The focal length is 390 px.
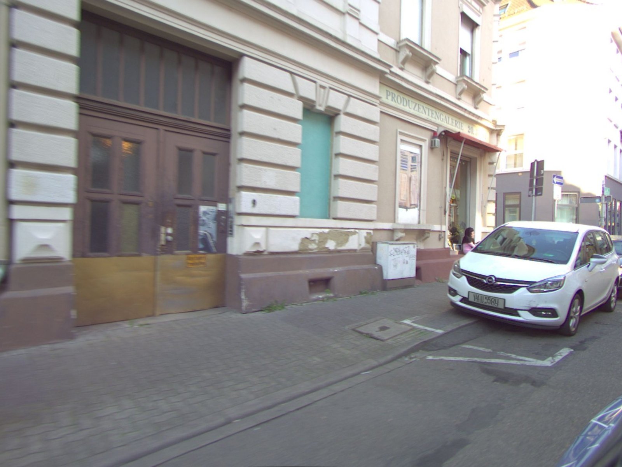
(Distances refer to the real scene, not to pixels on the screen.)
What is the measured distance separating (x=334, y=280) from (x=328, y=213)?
130cm

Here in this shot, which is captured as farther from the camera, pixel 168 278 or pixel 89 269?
pixel 168 278

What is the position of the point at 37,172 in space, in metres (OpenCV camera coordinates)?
(-3.04, -0.64, 4.14)

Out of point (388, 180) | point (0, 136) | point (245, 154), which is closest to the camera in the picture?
point (0, 136)

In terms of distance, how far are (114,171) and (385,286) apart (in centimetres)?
573

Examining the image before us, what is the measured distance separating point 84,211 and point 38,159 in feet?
2.80

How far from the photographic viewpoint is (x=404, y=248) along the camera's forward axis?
28.8 feet

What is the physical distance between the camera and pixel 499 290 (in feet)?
19.5

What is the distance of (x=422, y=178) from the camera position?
10.1 m

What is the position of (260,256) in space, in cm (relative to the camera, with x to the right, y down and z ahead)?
(-83, 36, 628)

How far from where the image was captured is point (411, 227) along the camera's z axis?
9.72 meters

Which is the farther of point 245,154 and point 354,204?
point 354,204

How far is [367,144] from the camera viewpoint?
809 cm

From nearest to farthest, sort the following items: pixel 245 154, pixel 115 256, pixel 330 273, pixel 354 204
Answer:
pixel 115 256
pixel 245 154
pixel 330 273
pixel 354 204

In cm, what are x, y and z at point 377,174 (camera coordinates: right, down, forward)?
(143, -121, 835)

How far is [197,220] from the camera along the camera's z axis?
587 centimetres

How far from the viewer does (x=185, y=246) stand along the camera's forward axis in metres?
5.77

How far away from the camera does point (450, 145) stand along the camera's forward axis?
11.1 metres

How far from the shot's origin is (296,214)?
687cm

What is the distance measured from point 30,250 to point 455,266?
6.09 meters

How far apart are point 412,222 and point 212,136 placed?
5.37 m

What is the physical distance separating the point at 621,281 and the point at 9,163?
10.4m
